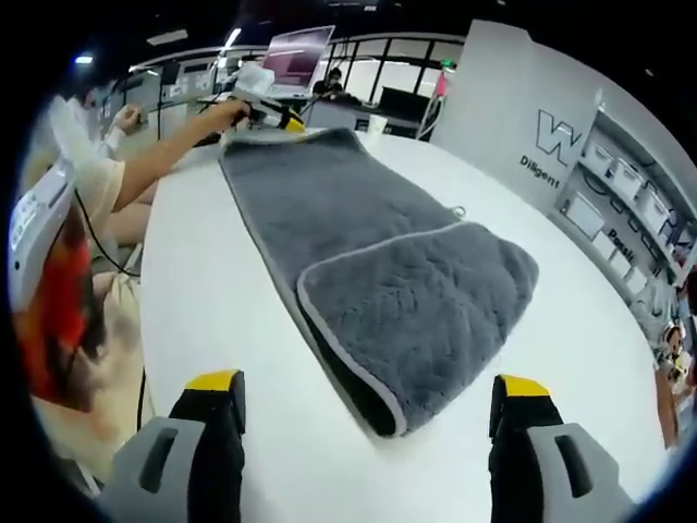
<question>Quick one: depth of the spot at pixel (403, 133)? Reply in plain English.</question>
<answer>Measured from the camera, the spot at pixel (403, 133) is 235.1 centimetres away.</answer>
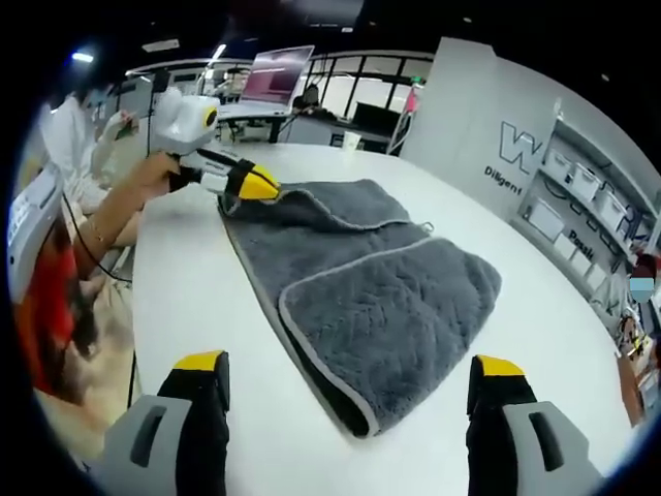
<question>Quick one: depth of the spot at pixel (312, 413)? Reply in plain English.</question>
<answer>Measured from the camera, the spot at pixel (312, 413) is 12.7 centimetres away.</answer>
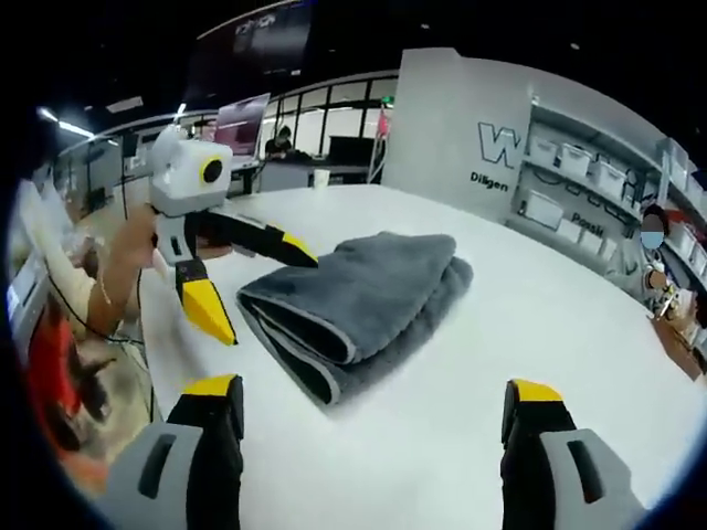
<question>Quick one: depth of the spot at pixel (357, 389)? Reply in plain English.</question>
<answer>Measured from the camera, the spot at pixel (357, 389) is 17.8 centimetres away.</answer>
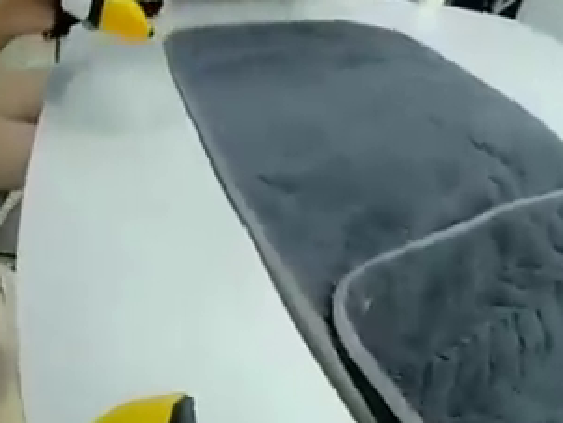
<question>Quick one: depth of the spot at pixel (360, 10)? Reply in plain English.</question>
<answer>Measured from the camera, the spot at pixel (360, 10) is 62.8 centimetres away.</answer>
